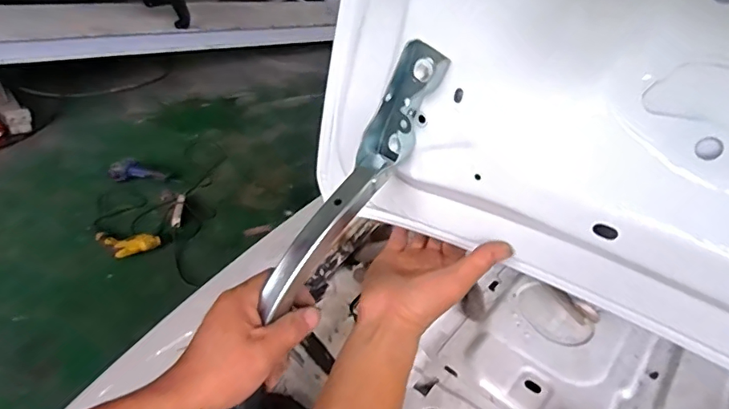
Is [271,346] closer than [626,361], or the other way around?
[271,346]

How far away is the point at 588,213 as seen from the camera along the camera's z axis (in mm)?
376

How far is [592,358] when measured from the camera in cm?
54.5

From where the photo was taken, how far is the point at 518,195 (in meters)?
0.39

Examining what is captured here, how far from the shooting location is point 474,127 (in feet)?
1.26

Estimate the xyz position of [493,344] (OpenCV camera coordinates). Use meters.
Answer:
(0.141, 0.153, 0.550)

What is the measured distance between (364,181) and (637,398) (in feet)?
1.22

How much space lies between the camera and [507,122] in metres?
0.37

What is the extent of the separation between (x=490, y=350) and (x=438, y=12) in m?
0.36

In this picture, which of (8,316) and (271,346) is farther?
(8,316)

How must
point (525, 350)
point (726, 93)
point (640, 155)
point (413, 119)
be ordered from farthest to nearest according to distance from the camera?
point (525, 350)
point (413, 119)
point (640, 155)
point (726, 93)

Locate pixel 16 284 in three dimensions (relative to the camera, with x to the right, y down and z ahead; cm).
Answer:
(-136.9, 31.4, 198.2)

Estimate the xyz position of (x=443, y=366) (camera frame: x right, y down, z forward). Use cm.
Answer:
(8.3, 17.1, 53.2)

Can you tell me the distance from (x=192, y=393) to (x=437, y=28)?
1.045 ft

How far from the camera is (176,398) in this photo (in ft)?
1.17

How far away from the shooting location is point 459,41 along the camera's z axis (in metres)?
0.36

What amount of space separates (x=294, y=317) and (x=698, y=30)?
0.35m

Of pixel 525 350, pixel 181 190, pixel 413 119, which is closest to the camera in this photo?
pixel 413 119

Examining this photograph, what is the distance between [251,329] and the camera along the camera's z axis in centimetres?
38.6

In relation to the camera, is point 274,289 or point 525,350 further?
point 525,350

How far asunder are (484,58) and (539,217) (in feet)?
0.42

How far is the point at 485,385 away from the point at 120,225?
2.03 meters

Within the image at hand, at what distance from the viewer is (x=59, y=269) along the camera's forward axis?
6.669ft
